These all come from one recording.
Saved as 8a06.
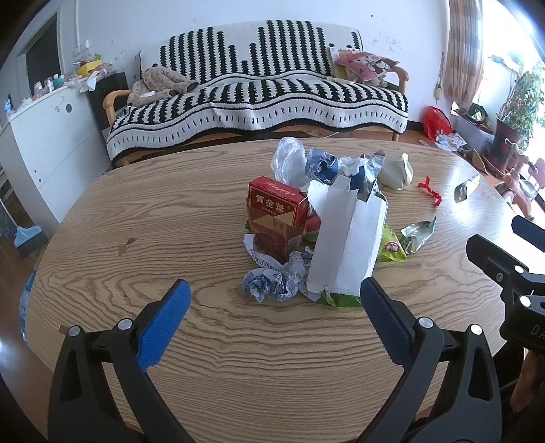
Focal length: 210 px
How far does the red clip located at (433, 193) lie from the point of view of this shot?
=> Roughly 314mm.
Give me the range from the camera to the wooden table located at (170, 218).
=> 307mm, roughly.
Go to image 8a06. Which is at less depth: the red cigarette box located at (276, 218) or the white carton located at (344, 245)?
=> The white carton is nearer the lens.
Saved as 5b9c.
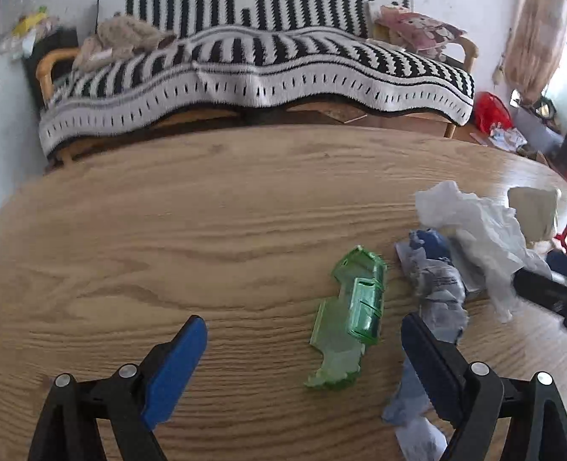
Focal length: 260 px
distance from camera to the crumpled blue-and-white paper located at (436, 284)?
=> Looks like 128mm.
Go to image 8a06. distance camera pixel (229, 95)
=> I'd estimate 817mm.
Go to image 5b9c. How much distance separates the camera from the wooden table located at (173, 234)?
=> I'd say 191mm.
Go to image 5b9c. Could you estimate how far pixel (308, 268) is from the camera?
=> Maybe 172mm.
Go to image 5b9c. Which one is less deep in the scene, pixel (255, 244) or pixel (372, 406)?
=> Pixel (372, 406) sits closer.
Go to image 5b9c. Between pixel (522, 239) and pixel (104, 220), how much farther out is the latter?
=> Approximately 74mm.
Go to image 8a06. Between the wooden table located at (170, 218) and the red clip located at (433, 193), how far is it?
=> Looks like 474mm.
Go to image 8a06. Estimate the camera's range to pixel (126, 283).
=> The depth is 225mm.
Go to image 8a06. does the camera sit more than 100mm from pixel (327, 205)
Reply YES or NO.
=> YES
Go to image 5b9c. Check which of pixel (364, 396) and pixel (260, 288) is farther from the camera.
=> Pixel (260, 288) is deeper.
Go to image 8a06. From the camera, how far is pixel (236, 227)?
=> Somewhere near 288mm.
